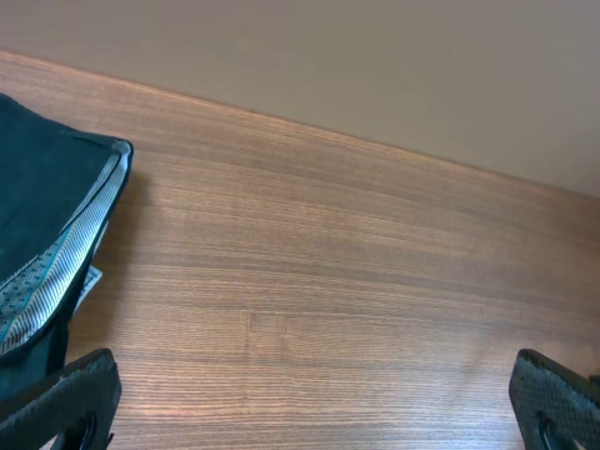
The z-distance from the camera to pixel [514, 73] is 493 mm.
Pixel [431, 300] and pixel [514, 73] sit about 302 mm from each other.
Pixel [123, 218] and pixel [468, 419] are 417 mm apart.
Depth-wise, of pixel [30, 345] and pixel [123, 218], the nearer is pixel [30, 345].
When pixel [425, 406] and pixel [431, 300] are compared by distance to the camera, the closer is pixel [425, 406].
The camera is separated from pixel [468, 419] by 423 mm.
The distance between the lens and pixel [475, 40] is 454 mm.
